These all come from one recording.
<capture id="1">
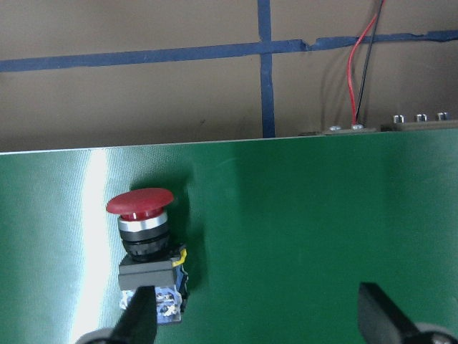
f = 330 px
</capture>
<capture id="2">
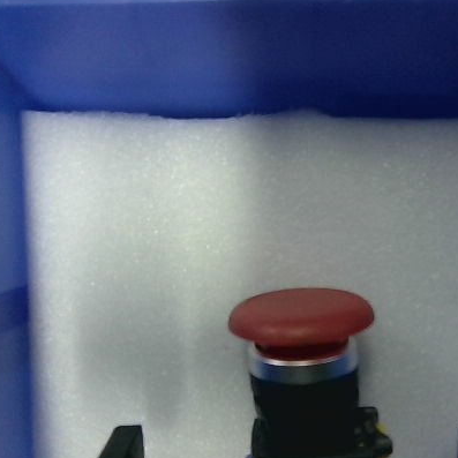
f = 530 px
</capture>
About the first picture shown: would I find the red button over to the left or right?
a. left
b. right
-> a.
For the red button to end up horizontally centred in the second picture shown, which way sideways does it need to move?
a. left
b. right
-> a.
